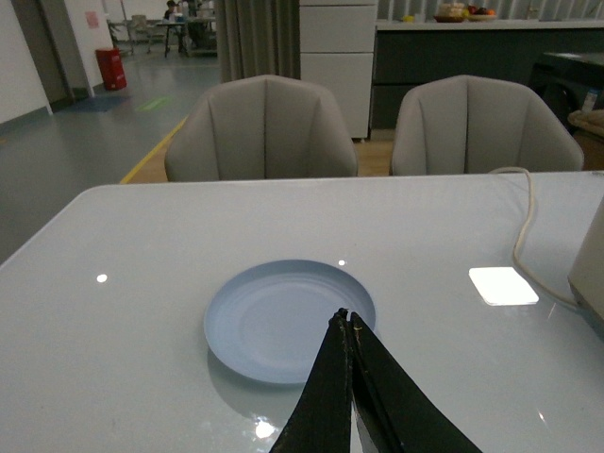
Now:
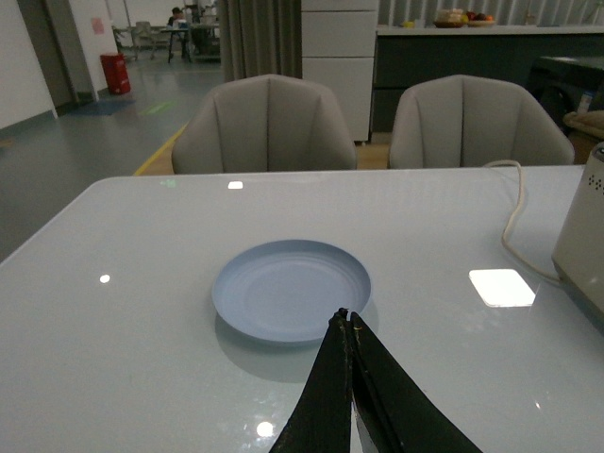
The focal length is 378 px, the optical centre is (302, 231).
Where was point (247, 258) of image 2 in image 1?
[242, 280]
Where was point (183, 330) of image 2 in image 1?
[172, 364]
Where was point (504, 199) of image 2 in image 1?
[513, 210]
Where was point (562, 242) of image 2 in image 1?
[580, 264]
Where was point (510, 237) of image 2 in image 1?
[521, 253]
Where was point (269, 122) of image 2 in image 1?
[266, 125]
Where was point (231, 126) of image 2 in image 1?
[227, 130]
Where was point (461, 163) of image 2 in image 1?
[465, 169]
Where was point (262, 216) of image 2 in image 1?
[259, 230]
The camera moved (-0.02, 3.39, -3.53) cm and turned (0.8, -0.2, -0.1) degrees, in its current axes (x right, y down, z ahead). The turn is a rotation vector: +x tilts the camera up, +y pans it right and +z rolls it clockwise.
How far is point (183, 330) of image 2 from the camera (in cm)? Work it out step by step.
Match in image 1: (172, 364)
Lens distortion: small
With the camera's turn undone = (172, 364) rotated by (-0.8, 0.2, 0.1) degrees = (173, 370)
Disparity in y = 370 − 330 = 40 px
Pixels from centre = 370 − 231 = 139 px
Depth = (focal length × move down − pixels from centre × move ahead) ÷ disparity = (378 × 3.39 − 139 × (-3.53)) ÷ 40 = (1281.42 − (-490.67)) ÷ 40 = 1772.09 ÷ 40 = 44.3 cm
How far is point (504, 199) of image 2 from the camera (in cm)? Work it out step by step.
Match in image 1: (513, 210)
Lens distortion: small
With the camera's turn undone = (513, 210) rotated by (-0.8, 0.2, 0.1) degrees = (515, 216)
Disparity in y = 216 − 199 = 17 px
Pixels from centre = 216 − 231 = -15 px
Depth = (focal length × move down − pixels from centre × move ahead) ÷ disparity = (378 × 3.39 − (-15) × (-3.53)) ÷ 17 = (1281.42 − 52.95) ÷ 17 = 1228.47 ÷ 17 = 72.3 cm
